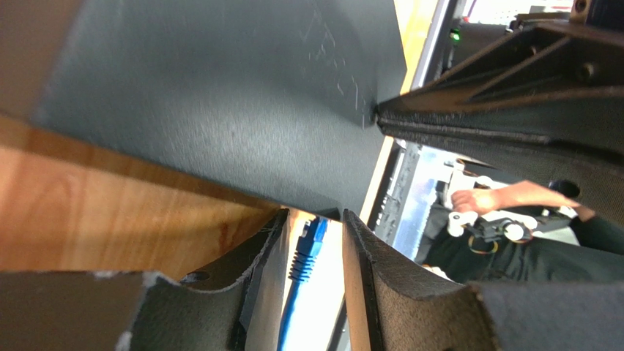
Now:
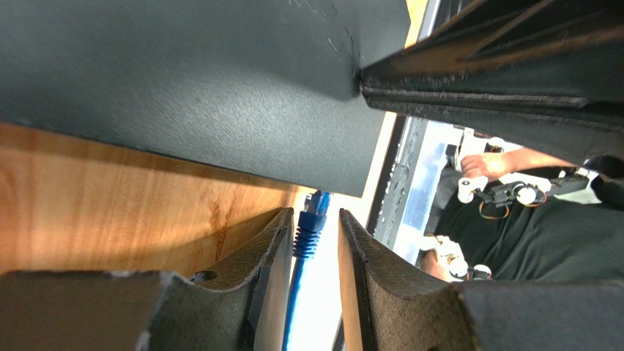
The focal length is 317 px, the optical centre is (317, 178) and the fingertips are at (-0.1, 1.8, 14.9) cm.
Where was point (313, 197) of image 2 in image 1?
[311, 224]
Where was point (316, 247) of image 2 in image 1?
[311, 271]
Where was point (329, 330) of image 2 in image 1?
out of view
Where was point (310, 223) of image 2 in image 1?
[307, 248]
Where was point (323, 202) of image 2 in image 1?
[320, 229]
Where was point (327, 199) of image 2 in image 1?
[324, 226]
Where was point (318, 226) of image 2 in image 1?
[315, 251]
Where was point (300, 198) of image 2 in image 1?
[299, 223]
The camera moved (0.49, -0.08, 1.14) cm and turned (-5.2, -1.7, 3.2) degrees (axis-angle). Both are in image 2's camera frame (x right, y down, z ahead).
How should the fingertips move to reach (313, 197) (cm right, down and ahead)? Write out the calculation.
In image 1: (311, 224)
Lens distortion: small
With the camera's turn undone = (311, 224) rotated by (5.2, 1.7, -3.2) degrees = (322, 195)
Disparity in x = 322 - 313 = 9 px, too small to triangulate
Depth by eye ≈ 14.7 cm
Right of the camera = (x - centre x) * depth / focal length = (313 - 317) * 14.7 / 317 = -0.2 cm
Down from the camera = (y - centre y) * depth / focal length = (197 - 178) * 14.7 / 317 = 0.9 cm
Offset = (right, down, depth) - fingertips = (-0.2, 0.9, 14.7) - (-0.1, 1.8, 14.9) = (-0.1, -0.9, -0.2) cm
Between the fingers? maybe
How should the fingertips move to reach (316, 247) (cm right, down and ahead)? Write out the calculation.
In image 1: (311, 271)
Lens distortion: small
With the camera's turn undone = (311, 271) rotated by (5.2, 1.7, -3.2) degrees = (325, 240)
Disparity in x = 325 - 316 = 9 px, too small to triangulate
Depth by eye ≈ 15.2 cm
Right of the camera = (x - centre x) * depth / focal length = (316 - 317) * 15.2 / 317 = 0.0 cm
Down from the camera = (y - centre y) * depth / focal length = (247 - 178) * 15.2 / 317 = 3.3 cm
Offset = (right, down, depth) - fingertips = (0.0, 3.3, 15.2) - (-0.1, 1.8, 14.9) = (0.1, 1.5, 0.3) cm
Between the fingers? maybe
